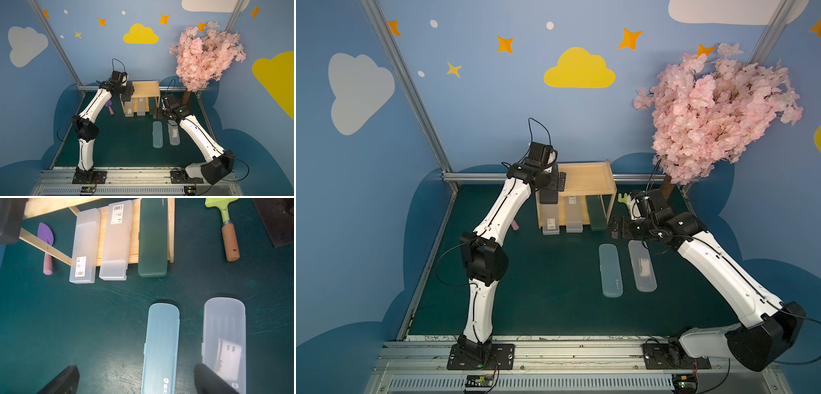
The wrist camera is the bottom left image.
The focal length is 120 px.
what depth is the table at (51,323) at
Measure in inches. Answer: 16.4 inches
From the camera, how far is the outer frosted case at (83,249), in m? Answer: 0.363 metres
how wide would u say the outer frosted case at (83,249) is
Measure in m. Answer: 0.076 metres
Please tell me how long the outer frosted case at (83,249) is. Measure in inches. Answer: 8.5 inches
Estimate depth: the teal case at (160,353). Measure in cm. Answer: 29.4 centimetres
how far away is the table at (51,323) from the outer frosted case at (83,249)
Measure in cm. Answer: 25.0 centimetres
